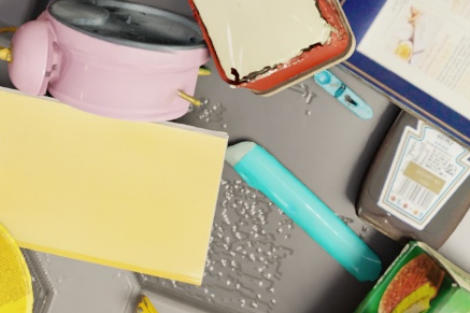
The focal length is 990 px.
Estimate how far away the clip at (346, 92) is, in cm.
73.5
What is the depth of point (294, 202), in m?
0.73
